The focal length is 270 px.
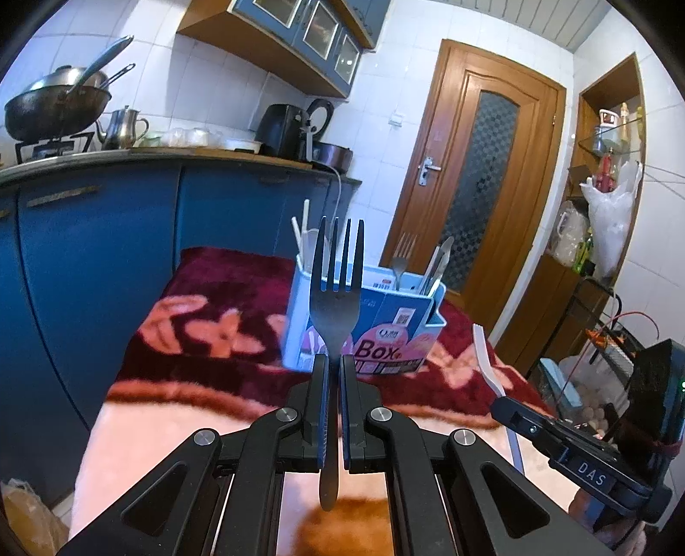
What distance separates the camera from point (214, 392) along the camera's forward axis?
213mm

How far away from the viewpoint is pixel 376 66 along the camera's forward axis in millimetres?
1312

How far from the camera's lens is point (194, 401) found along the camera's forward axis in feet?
0.64

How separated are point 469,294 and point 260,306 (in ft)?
4.85

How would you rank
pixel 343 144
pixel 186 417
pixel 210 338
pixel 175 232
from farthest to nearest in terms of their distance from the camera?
pixel 343 144 → pixel 175 232 → pixel 210 338 → pixel 186 417

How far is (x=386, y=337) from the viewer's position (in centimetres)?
27.6

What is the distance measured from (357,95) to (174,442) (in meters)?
1.83

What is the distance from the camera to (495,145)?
1.23 metres

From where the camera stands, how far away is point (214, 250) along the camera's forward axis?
1.650 ft

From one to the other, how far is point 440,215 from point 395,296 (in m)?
1.38

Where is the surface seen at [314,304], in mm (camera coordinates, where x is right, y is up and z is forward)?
(-13, -12, 125)

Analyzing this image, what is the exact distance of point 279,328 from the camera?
1.123 feet

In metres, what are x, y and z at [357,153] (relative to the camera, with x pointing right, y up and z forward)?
(0.094, 0.785, 1.540)

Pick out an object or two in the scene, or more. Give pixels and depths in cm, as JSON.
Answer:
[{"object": "dark metal fork", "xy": [335, 314], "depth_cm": 12.3}]

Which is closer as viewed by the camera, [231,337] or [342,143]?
[231,337]

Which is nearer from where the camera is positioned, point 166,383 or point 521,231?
point 166,383

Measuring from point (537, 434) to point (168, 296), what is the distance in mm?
434

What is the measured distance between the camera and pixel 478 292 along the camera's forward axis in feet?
4.95
